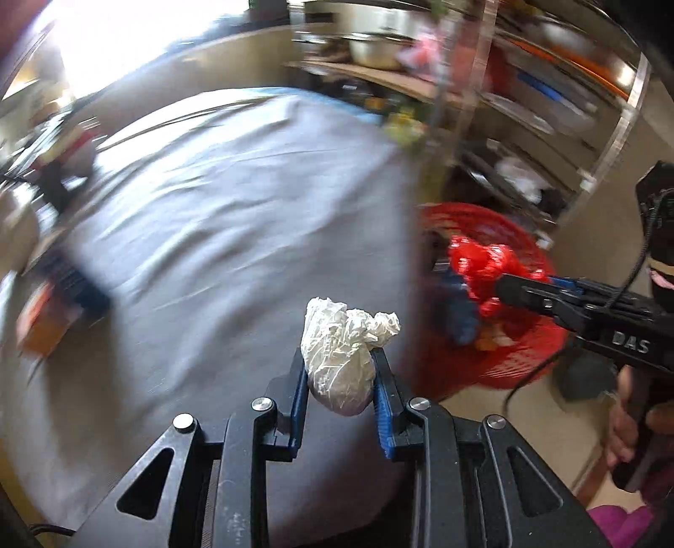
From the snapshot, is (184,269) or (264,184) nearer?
(184,269)

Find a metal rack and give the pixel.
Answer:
[539,109]

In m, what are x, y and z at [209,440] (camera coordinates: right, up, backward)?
(-0.040, -0.047, -0.064)

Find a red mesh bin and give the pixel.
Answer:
(518, 350)

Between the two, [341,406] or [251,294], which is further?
[251,294]

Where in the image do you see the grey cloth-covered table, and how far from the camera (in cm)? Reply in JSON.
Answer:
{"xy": [210, 236], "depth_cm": 21.3}

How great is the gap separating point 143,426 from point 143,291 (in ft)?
0.384

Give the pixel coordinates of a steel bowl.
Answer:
(375, 50)

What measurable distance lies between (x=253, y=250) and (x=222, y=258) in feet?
0.092

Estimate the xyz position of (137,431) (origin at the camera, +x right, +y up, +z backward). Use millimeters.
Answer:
(-150, -107, -128)

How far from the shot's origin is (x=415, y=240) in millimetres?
213

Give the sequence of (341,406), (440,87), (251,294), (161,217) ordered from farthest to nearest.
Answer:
(440,87) → (161,217) → (251,294) → (341,406)

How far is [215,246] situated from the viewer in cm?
20.7

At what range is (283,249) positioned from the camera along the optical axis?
203 millimetres

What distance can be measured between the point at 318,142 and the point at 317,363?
0.278 metres

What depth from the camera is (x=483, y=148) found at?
56.0 cm

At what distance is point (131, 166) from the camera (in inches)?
11.75

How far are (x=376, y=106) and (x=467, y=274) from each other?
796mm

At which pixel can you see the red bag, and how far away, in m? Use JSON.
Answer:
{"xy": [480, 265], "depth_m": 0.146}

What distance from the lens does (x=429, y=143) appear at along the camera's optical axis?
53.9cm

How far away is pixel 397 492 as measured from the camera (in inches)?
4.98

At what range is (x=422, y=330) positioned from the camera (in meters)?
0.179
